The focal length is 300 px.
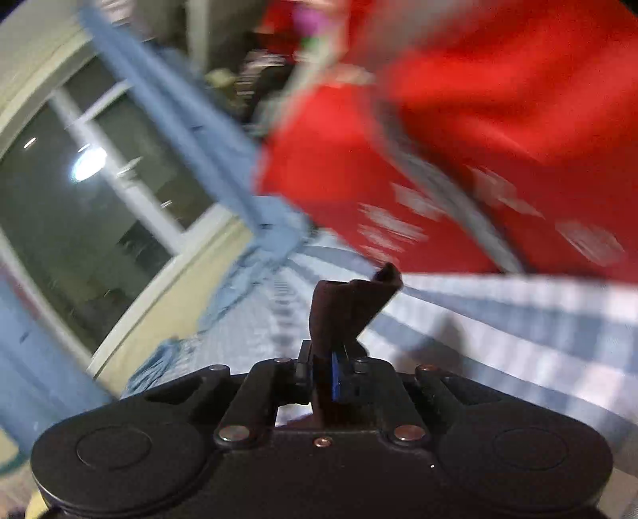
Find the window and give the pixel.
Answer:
(80, 192)

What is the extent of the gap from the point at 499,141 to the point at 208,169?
3.612 ft

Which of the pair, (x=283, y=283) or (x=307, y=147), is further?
(x=283, y=283)

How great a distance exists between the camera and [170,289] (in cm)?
125.5

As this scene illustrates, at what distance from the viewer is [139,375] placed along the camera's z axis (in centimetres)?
114.9

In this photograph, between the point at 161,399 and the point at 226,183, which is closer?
the point at 161,399

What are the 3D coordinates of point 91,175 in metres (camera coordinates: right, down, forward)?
(-1.223, -0.527, 1.146)

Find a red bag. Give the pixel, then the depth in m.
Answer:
(479,140), 0.131 m

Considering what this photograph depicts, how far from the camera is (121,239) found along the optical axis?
1254 mm

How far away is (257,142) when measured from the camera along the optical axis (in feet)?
3.272

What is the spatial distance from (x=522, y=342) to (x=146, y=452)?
0.708 ft

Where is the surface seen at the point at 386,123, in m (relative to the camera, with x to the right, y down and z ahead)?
(0.038, -0.092, 0.160)

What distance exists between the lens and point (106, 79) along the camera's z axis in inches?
40.71

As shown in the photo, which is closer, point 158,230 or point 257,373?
point 257,373

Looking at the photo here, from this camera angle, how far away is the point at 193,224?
1.325 metres

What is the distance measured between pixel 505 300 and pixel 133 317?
1.464 m

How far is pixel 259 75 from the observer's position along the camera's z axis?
775 millimetres

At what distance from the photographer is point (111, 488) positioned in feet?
0.104

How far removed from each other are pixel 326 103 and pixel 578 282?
245 millimetres
